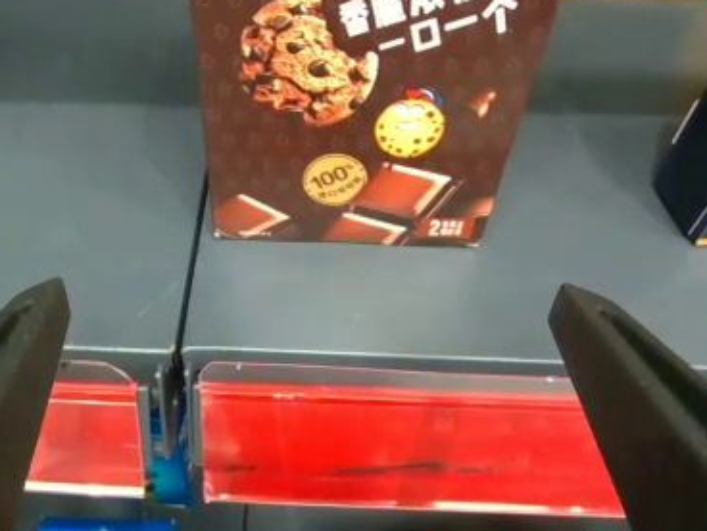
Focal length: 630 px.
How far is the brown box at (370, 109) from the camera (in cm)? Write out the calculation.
True size ≈ 9.2 cm
Opposite edges: (204, 109), (523, 109)
Apparent size = 523 - 204 = 319 px
Distance = focal length · true size / apparent size = 630 · 9.2 / 319 = 18.2 cm
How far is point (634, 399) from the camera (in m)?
0.096
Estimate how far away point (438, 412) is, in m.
0.188
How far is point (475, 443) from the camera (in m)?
0.193
